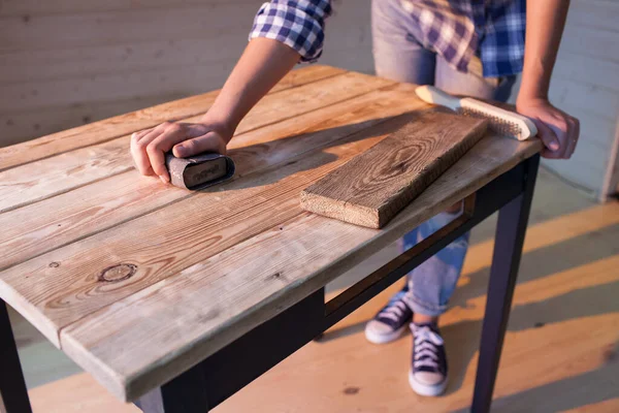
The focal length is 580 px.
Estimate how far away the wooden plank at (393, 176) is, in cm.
80.0
